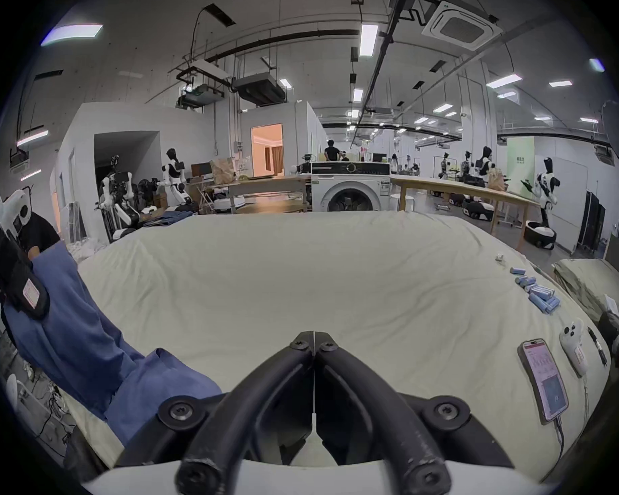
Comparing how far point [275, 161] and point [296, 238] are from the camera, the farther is point [275, 161].
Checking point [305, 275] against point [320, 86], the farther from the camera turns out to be point [320, 86].
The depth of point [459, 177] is 395.0cm.
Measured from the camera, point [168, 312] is 29.9cm away.
